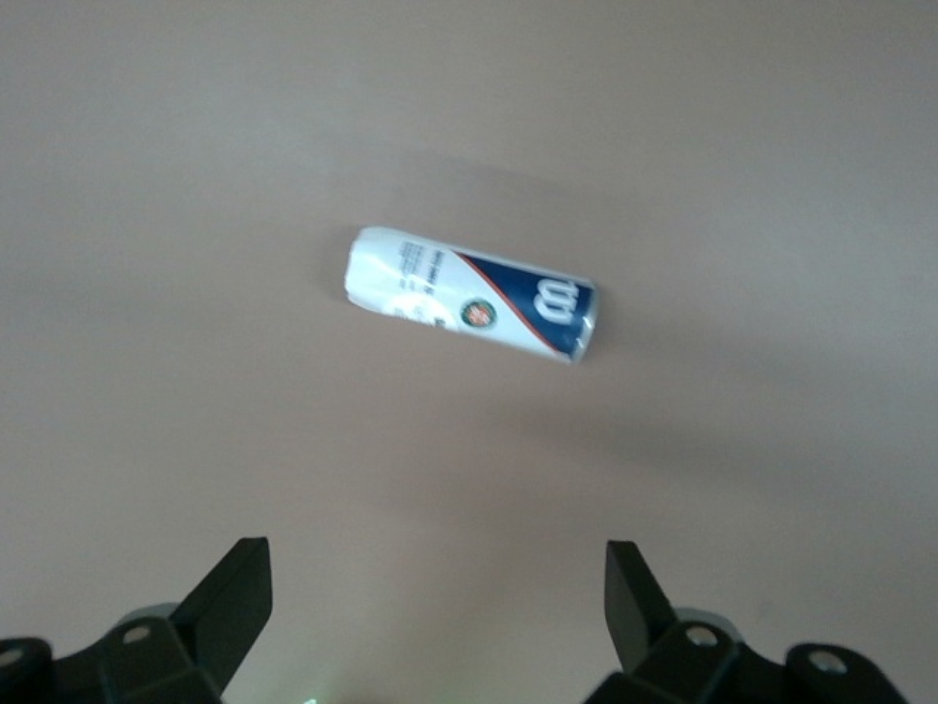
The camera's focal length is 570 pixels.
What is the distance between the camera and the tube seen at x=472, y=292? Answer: 0.474 meters.
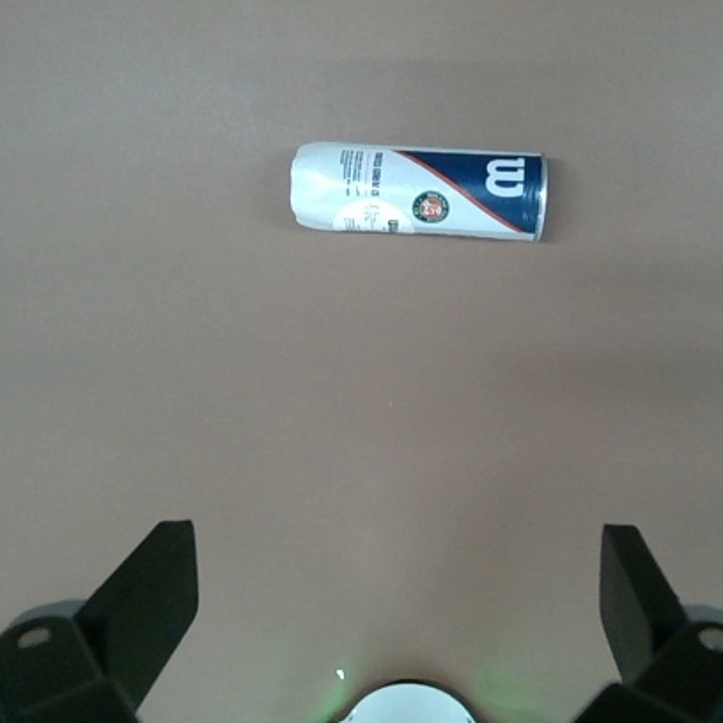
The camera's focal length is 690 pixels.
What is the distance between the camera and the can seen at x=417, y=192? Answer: 0.562 meters.
